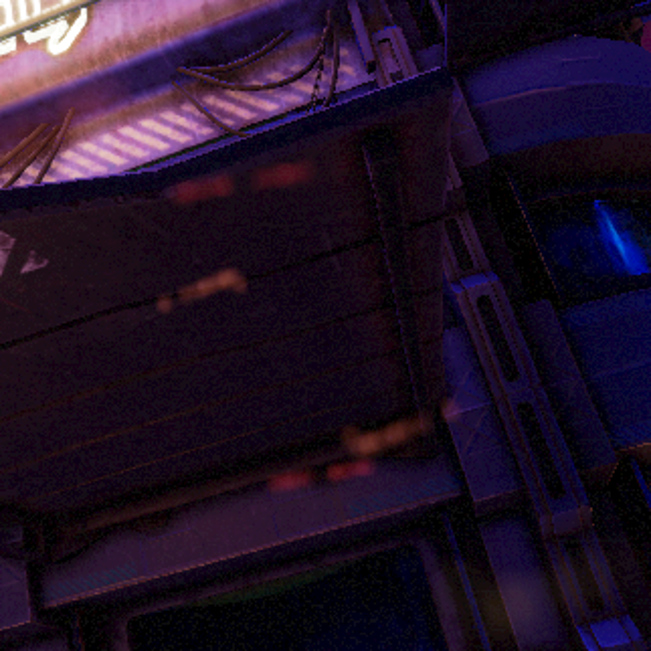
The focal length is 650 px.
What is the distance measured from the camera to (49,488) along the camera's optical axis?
5175 millimetres

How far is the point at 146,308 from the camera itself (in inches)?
108

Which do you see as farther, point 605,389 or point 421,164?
point 605,389

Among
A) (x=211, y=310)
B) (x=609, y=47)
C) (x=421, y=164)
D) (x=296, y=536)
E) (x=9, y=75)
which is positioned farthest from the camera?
(x=609, y=47)

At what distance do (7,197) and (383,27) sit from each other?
19.5 ft

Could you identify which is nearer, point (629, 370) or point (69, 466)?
point (69, 466)

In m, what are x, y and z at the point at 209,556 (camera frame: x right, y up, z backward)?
(-1.08, -2.12, -5.76)

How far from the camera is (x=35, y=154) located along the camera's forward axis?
6967 millimetres

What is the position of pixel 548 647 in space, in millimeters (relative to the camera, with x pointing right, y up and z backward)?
(1869, -2740, -5492)

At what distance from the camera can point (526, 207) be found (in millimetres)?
6533

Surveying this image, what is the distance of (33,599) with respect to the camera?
5814 mm

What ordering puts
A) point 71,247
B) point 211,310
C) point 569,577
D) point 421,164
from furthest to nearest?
point 569,577 > point 211,310 > point 421,164 > point 71,247

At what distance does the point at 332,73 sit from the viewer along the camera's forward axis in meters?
6.65

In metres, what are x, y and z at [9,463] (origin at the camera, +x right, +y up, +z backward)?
(-2.25, -0.99, -4.40)

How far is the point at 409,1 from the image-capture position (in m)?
8.02

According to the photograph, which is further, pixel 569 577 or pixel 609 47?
pixel 609 47

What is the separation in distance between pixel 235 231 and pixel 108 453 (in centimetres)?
304

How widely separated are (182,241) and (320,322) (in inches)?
53.4

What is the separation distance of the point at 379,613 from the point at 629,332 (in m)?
3.44

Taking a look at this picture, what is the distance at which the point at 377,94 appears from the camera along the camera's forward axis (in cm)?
197

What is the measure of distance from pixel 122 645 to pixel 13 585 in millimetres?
1219

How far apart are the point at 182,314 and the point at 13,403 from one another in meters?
1.23

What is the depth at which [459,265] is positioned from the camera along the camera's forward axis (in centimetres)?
617
